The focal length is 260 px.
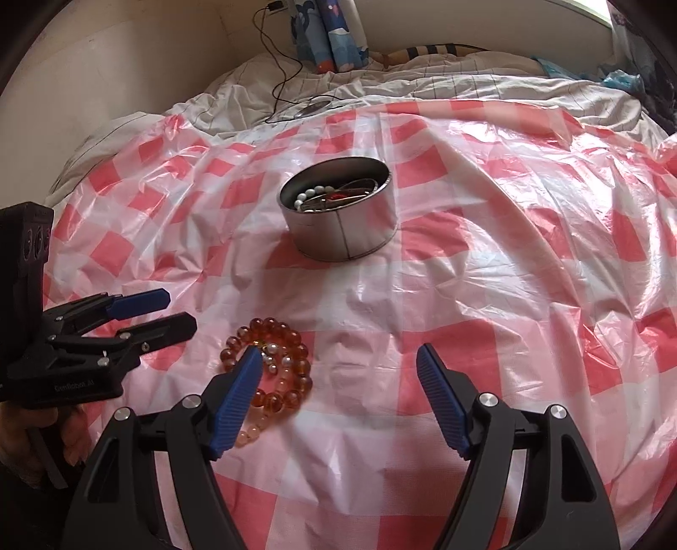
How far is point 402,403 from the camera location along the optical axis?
0.400 ft

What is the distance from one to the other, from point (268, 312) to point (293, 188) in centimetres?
11.8

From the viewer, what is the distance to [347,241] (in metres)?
0.195

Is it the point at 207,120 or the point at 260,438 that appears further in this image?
the point at 207,120

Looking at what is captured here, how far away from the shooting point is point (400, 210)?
0.754 feet

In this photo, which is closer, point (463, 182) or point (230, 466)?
point (230, 466)

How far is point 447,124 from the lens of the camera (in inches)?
12.61

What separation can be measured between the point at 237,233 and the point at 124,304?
0.455ft

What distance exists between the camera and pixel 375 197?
0.588 feet

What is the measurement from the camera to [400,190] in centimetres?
25.0

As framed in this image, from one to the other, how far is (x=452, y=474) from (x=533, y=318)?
0.325ft

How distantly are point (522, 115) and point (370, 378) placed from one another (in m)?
0.443

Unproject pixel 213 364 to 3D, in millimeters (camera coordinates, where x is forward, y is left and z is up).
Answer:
(171, 93, -60)

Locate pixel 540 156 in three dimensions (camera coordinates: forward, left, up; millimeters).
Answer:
(230, -261, 166)

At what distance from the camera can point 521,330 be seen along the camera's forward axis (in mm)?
120

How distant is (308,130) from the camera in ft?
1.338

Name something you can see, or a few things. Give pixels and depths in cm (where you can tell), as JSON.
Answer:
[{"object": "white bead bracelet", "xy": [311, 193]}, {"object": "round metal tin", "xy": [345, 237], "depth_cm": 19.2}, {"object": "amber bead bracelet", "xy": [292, 339]}]

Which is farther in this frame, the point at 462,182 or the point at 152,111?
the point at 152,111
